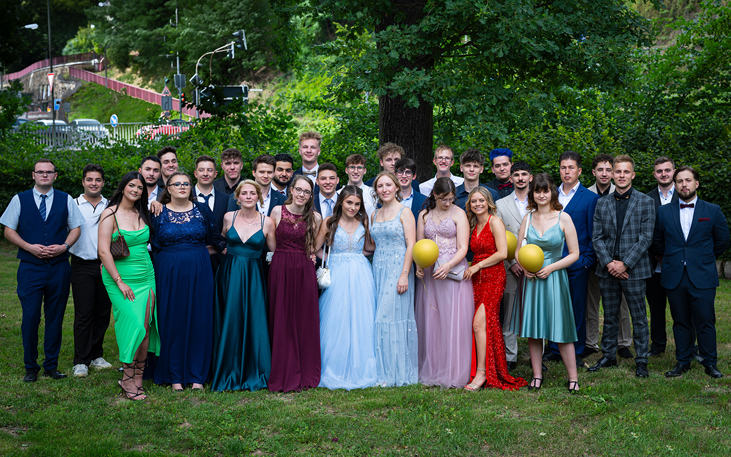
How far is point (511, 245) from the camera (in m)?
6.344
